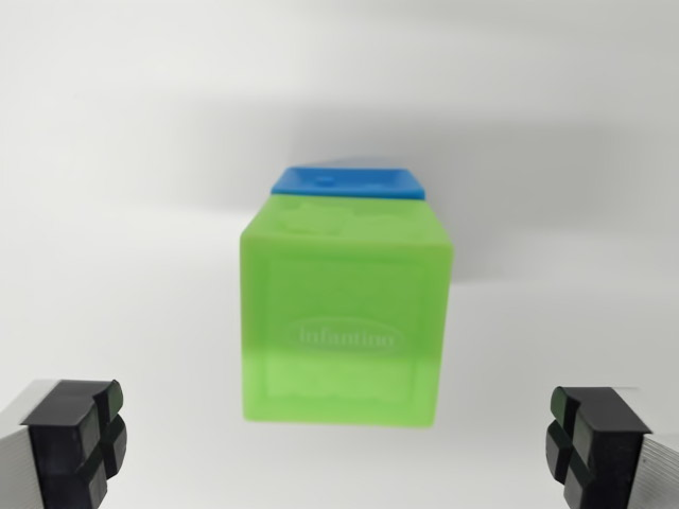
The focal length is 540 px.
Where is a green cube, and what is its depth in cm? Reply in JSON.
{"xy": [345, 275], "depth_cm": 13.7}
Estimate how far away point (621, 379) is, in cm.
26.1
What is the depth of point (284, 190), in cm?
18.6
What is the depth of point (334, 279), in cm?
13.7
